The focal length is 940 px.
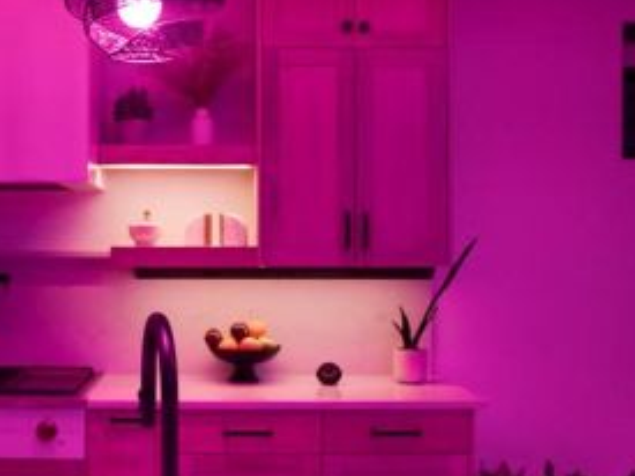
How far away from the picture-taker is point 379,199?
3712 millimetres

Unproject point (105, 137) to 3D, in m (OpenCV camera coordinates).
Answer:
(-0.89, -0.42, 3.89)

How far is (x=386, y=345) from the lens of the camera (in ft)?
13.3

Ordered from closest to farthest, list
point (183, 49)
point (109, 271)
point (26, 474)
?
point (183, 49), point (26, 474), point (109, 271)

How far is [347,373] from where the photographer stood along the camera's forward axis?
4.03m

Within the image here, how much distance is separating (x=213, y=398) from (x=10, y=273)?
3.82 feet

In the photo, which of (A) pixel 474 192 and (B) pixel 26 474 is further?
(A) pixel 474 192

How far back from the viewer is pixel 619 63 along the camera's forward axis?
426cm

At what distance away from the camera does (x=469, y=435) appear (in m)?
3.46

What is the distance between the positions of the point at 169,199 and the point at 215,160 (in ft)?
1.27

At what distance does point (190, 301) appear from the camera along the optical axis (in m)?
3.95

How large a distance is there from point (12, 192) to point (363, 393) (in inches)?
65.4

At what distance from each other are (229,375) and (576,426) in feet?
4.93

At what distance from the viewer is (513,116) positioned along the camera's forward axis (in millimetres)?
4198

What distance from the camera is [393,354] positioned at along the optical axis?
392 centimetres

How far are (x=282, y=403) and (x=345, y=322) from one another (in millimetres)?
774

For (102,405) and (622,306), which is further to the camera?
(622,306)

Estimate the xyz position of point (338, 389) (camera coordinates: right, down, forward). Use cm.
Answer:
(7, 57, 361)

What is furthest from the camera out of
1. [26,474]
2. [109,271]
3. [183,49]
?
[109,271]

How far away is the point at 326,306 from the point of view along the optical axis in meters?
4.02

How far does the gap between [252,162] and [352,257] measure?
0.53 m

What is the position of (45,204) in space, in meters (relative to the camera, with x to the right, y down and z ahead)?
(-1.14, -0.14, 3.87)

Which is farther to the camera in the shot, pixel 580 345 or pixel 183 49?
pixel 580 345
